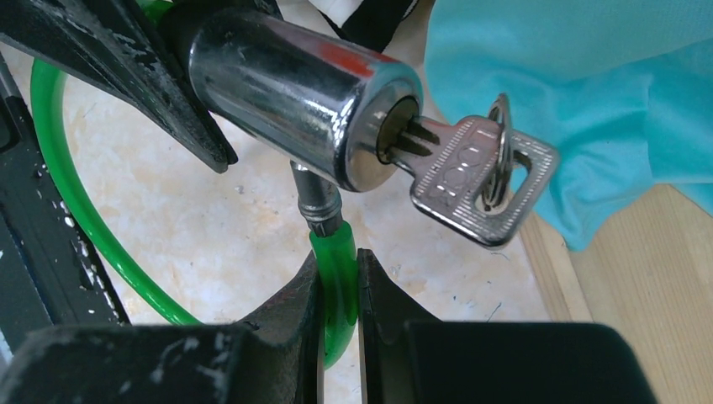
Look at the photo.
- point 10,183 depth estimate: 37.4 cm
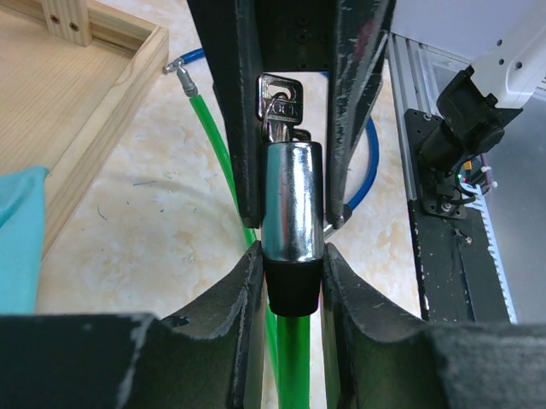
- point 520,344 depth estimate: 3.1 cm
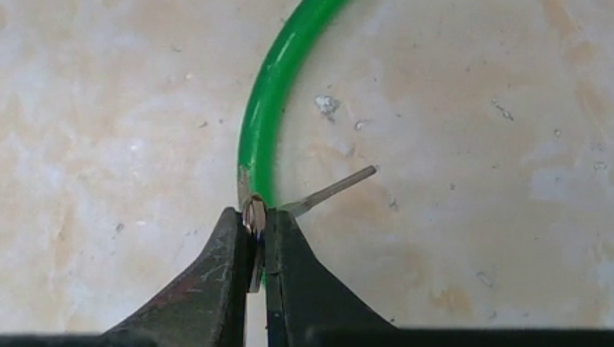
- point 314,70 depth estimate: 22.4 cm
